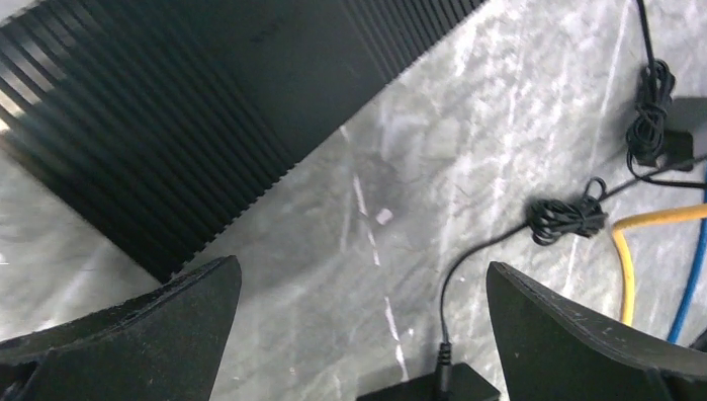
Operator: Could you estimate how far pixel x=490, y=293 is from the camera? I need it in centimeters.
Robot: 14.3 cm
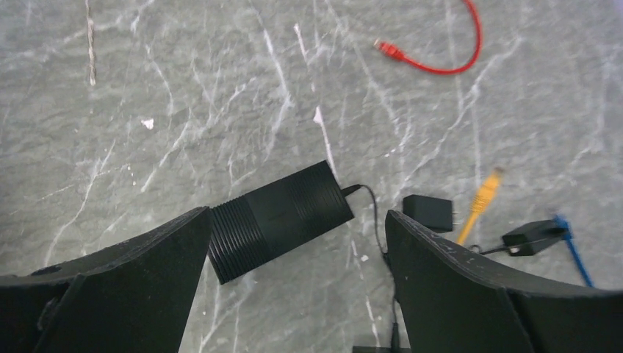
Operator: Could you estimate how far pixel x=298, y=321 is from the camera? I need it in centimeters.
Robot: 30.2 cm
